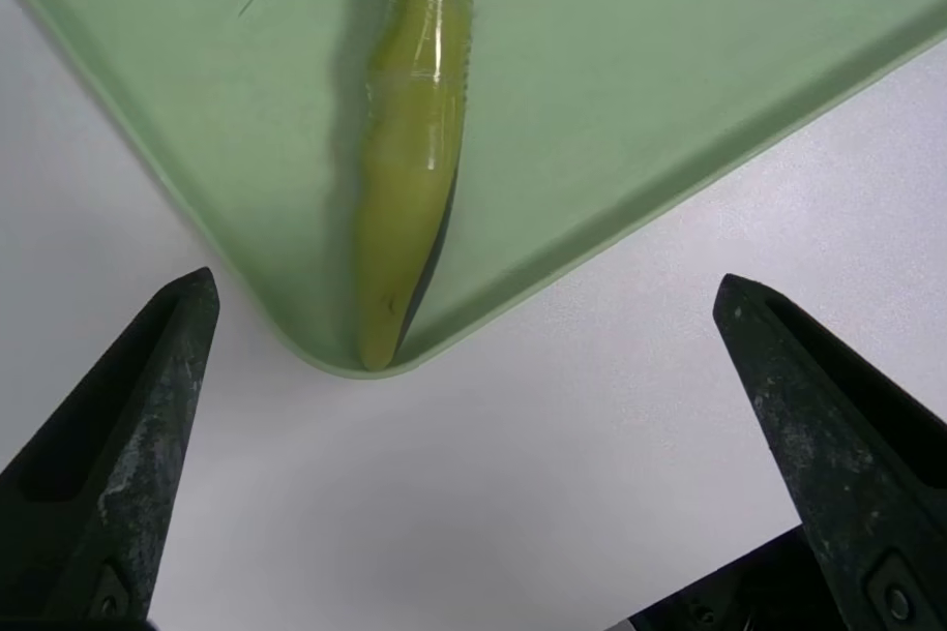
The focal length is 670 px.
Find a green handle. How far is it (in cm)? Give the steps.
Location: (405, 169)
Endpoints: (363, 151), (459, 160)
Size in pixels = √((459 - 363)² + (160 - 151)²) = 96 px
Actual size ≈ 2.7 cm
Depth = focal length × actual size / size in pixels = 670 × 2.7 / 96 = 18.8 cm
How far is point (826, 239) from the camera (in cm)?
22.5
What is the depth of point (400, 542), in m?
0.251
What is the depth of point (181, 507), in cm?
24.4
